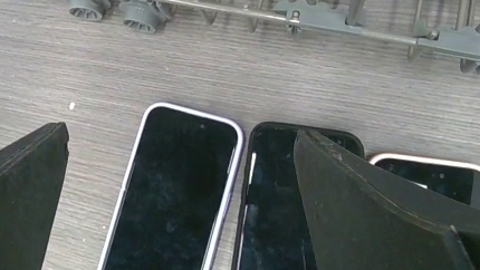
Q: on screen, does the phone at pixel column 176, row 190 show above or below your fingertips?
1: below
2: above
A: 1
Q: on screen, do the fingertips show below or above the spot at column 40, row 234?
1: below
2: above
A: 2
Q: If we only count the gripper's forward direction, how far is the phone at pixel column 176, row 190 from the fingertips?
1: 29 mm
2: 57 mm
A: 2
